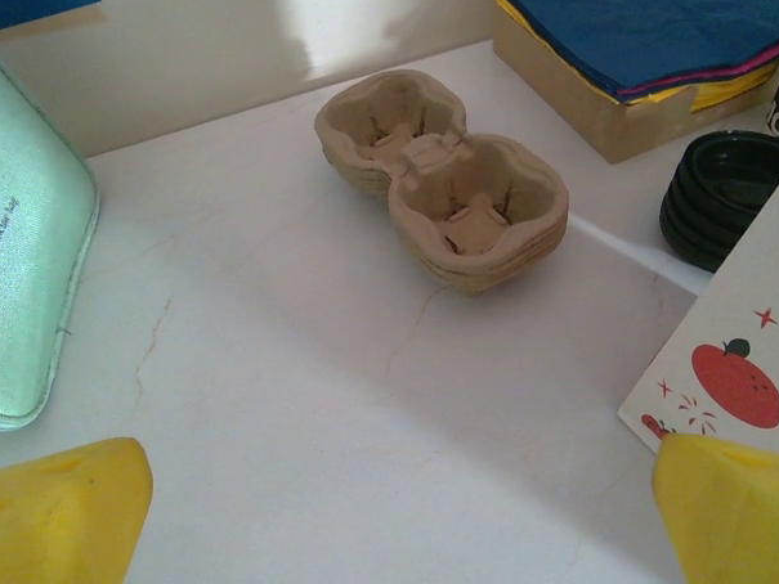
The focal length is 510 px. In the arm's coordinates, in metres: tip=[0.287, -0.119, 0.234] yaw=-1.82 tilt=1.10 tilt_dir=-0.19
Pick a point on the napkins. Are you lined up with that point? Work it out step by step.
Napkins: at (648, 25)
Where the gripper would land if lowered vertically: below the picture
Gap right in the picture ~ 0.193 m
Gap up in the picture ~ 0.382 m
Picture right, in the arm's axes = (cos(yaw), sin(yaw)) = (cos(-1.82), sin(-1.82)) = (-0.247, -0.969)
Picture up, in the arm's axes = (-sin(yaw), cos(yaw)) = (0.969, -0.247)
Move = gap right * picture right + gap up * picture up = 0.193 * (-0.247, -0.969) + 0.382 * (0.969, -0.247) = (0.322, -0.281) m
Goal = tip + move = (0.287, -0.119) + (0.322, -0.281) = (0.609, -0.400) m
Distance to move = sqrt(0.322**2 + (-0.281)**2) = 0.427 m
Lined up (within 0.02 m)? 0.427 >= 0.02, so no
